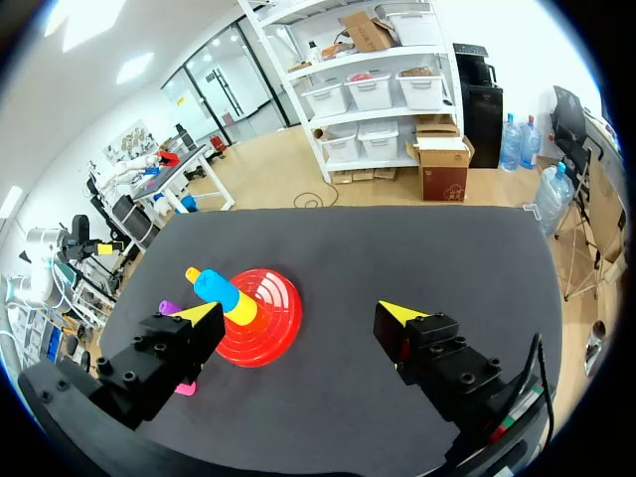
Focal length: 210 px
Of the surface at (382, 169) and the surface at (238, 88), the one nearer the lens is the surface at (382, 169).
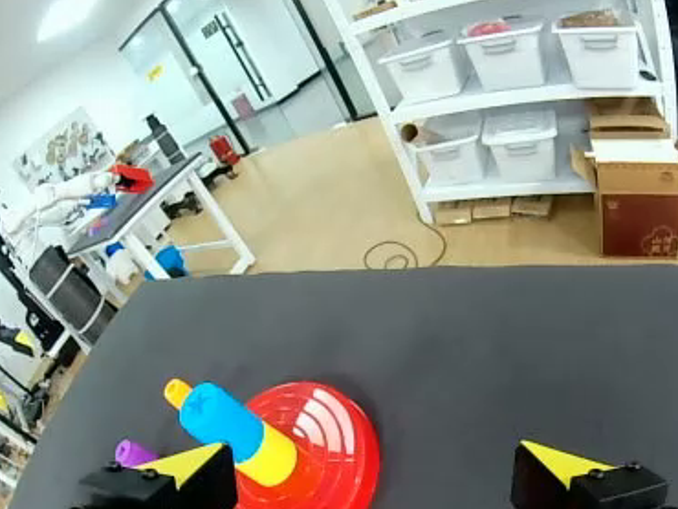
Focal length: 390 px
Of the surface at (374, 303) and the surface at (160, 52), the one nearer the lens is the surface at (374, 303).
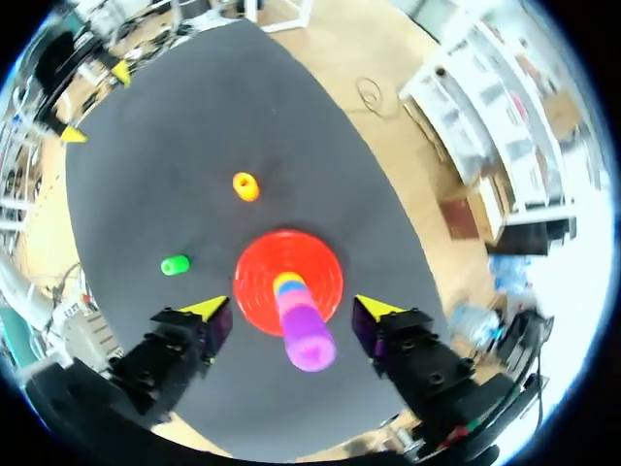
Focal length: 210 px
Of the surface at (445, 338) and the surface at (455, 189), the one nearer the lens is the surface at (445, 338).
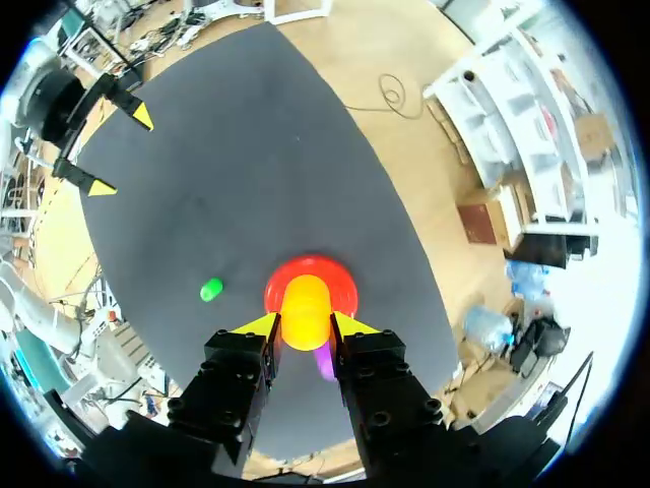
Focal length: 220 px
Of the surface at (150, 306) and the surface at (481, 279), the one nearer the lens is the surface at (150, 306).
